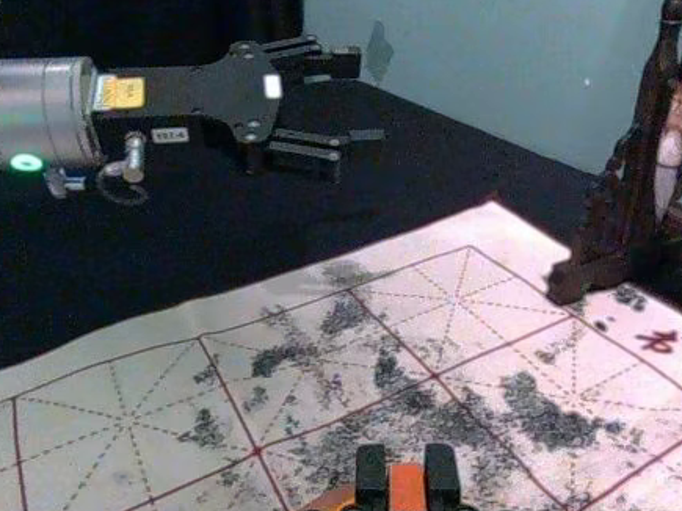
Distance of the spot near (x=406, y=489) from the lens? 15.0 centimeters
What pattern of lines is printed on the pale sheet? The sheet has a grid of solid red lines, with dashed lines crossing inside the squares.
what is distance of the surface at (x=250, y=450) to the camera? 29.0 centimeters
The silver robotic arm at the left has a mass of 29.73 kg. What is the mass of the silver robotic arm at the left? The silver robotic arm has a mass of 29.73 kg.
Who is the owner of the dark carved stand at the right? The photo cannot show that.
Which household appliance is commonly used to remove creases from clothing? An iron.
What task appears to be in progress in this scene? Apparently robotic calligraphy or brush writing.
